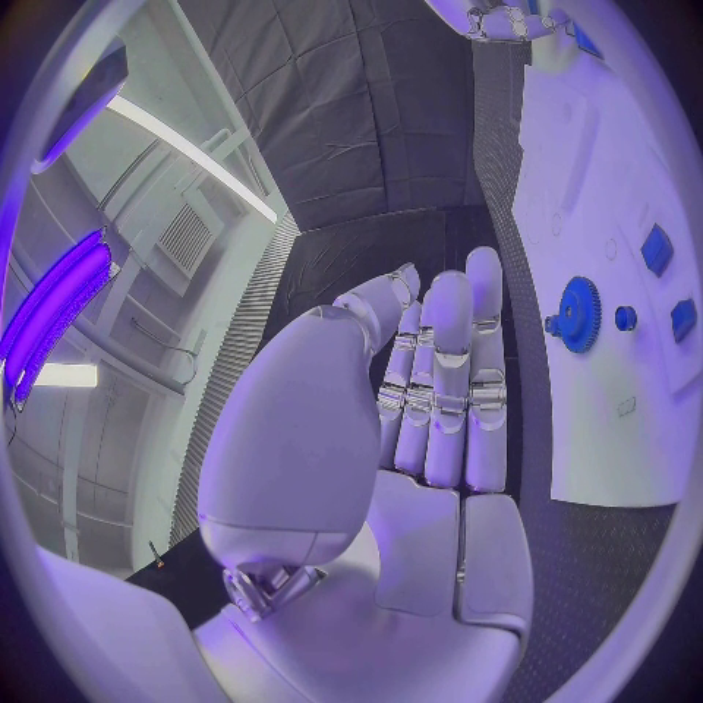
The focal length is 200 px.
Question: Could you estimate how far the spot at (347, 242) is from the camera?
Answer: 111.7 centimetres

Question: Can you tell if the spot at (259, 317) is more than 50 centimetres away from the camera?
Answer: yes

Question: ok so the spot at (195, 195) and the spot at (466, 243), which one is further away from the camera in this shot
Answer: the spot at (195, 195)

Question: Tell me the distance from the camera to the spot at (454, 204).
Answer: 97.1 centimetres

